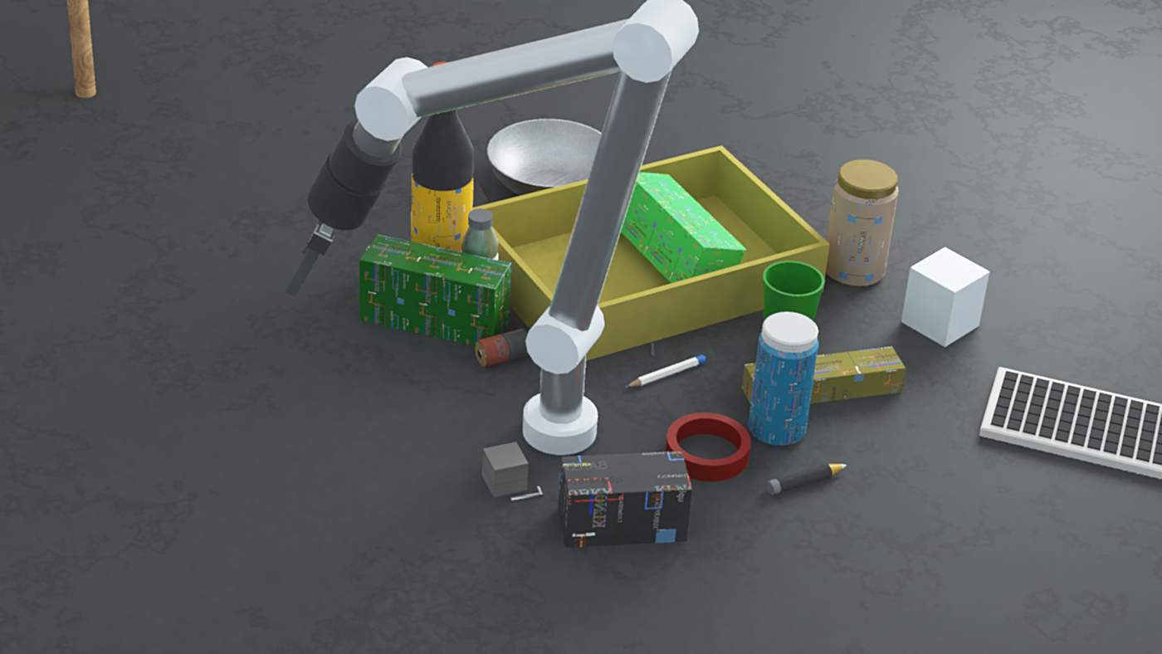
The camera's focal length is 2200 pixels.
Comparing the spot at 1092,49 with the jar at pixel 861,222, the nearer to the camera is the jar at pixel 861,222.
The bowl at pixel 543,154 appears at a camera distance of 10.0 feet.
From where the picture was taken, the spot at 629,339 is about 8.9 feet away.
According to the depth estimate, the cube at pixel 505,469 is 8.0 feet from the camera.
